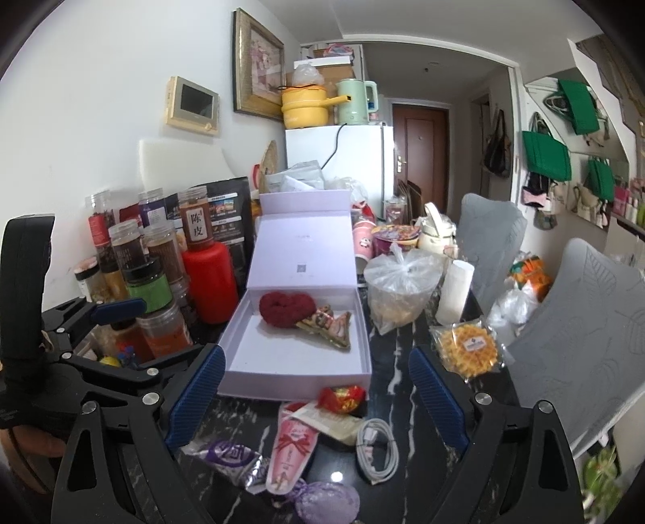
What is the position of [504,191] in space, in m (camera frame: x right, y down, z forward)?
(1.592, -0.717, 1.586)

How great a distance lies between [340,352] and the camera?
400 mm

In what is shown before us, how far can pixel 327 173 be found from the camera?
109.6 centimetres

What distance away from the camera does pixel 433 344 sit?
39.9cm

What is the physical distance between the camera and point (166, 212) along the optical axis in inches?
16.95

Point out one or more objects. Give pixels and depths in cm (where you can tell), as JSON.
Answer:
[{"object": "open white box", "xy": [298, 363], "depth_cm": 38.2}, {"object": "white cable", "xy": [377, 448]}, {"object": "lilac pouch", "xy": [327, 502]}, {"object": "dark marble table", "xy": [387, 343], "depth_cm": 41.6}, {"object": "red candy", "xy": [343, 399], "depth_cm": 27.4}, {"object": "snack packet", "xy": [329, 327], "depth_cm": 40.5}]

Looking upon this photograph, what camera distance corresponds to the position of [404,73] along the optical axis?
1.907 meters

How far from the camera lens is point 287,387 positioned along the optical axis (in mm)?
304

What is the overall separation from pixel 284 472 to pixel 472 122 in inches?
140.48

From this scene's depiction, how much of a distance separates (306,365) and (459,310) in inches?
11.77

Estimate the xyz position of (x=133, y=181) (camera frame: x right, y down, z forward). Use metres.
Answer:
(-0.420, -0.215, 0.424)

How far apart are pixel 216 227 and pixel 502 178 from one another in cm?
226.7

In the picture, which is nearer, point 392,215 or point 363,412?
point 363,412

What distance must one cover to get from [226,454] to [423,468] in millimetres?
227

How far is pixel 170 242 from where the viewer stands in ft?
1.185

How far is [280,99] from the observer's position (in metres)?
1.006

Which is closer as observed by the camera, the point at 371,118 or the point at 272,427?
the point at 272,427
